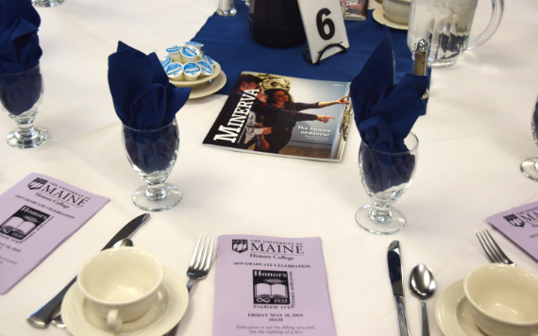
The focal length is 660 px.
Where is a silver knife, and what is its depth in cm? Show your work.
Location: (57, 300)
Edges: (32, 326), (148, 213)
Span in pixels = √((148 − 32)² + (326 − 213)²) = 162 px
Actual span ≈ 19.7 cm
Distance = focal length × actual span / span in pixels = 660 × 19.7 / 162 = 80.3 cm
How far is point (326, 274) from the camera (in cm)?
87.1
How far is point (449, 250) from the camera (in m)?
0.91
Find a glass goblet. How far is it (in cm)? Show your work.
Location: (385, 185)
Edges: (374, 232), (410, 133)
Span in pixels = √((410 − 374)² + (232 − 133)²) = 105 px
Actual span ≈ 14.4 cm
Distance = focal length × actual span / span in pixels = 660 × 14.4 / 105 = 90.5 cm
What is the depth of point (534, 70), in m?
1.35
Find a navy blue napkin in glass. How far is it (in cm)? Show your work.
Location: (385, 117)
Edges: (385, 26), (385, 189)
Span in pixels = 189 − 26 = 163 px
Actual span ≈ 21.5 cm
Distance = focal length × actual span / span in pixels = 660 × 21.5 / 163 = 87.1 cm
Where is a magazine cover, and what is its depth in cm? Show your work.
Location: (284, 117)
Edges: (218, 117), (348, 117)
Span in pixels = 348 − 218 = 130 px
Actual span ≈ 23.2 cm
Distance = focal length × actual span / span in pixels = 660 × 23.2 / 130 = 117.8 cm
